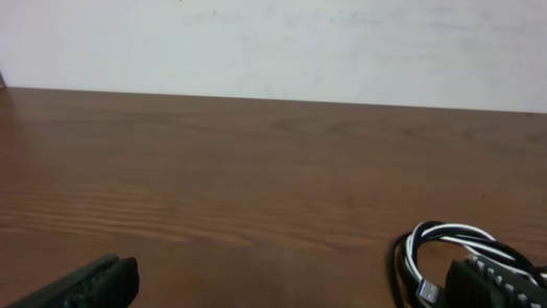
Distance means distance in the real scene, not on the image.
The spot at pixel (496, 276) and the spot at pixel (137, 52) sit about 624 mm from each other.
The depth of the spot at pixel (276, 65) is 581 mm.
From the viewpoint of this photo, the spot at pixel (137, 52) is 593 mm away.
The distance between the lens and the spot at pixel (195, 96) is 624 mm.
